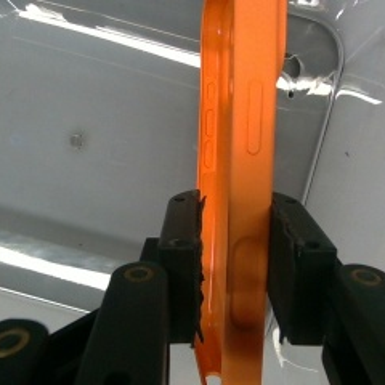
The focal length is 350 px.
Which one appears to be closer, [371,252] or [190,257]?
[190,257]

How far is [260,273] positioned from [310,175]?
0.324 feet

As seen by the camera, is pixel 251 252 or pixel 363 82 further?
pixel 363 82

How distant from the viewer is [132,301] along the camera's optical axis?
61 mm

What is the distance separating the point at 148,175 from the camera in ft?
0.550

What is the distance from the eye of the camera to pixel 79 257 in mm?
173

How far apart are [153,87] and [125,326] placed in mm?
131

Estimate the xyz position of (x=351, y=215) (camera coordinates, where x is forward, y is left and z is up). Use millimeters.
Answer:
(166, -77, -11)

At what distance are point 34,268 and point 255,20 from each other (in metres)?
0.157

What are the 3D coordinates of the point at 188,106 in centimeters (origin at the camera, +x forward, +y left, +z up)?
(16.4, 0.2, 4.0)

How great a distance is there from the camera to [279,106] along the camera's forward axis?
162 millimetres

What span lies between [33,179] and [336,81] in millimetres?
152

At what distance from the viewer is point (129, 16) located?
0.533 feet

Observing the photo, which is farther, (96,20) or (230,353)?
(96,20)

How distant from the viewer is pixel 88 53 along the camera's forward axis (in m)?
0.165

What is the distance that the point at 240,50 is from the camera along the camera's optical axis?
0.230 ft

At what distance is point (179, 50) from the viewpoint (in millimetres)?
162
